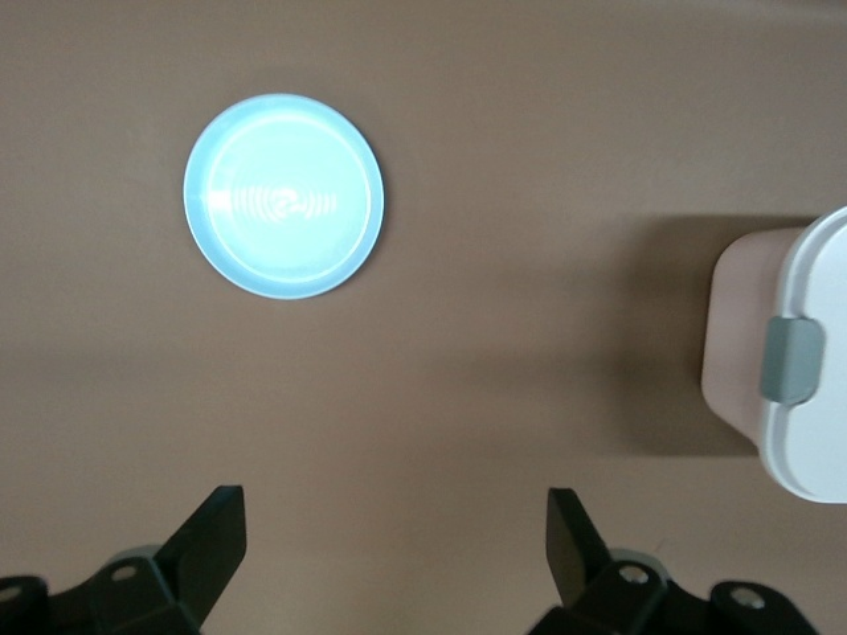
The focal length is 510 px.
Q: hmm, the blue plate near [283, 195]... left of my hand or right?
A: left
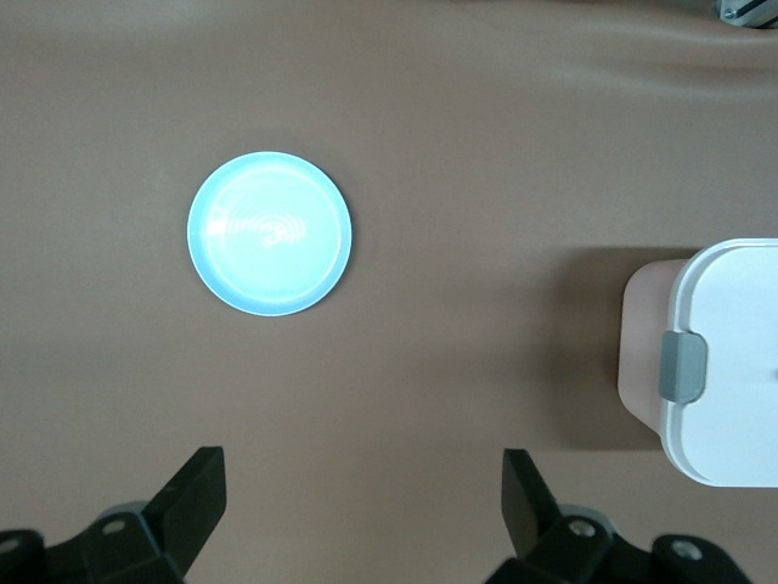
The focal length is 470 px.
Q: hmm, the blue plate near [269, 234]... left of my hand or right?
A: left
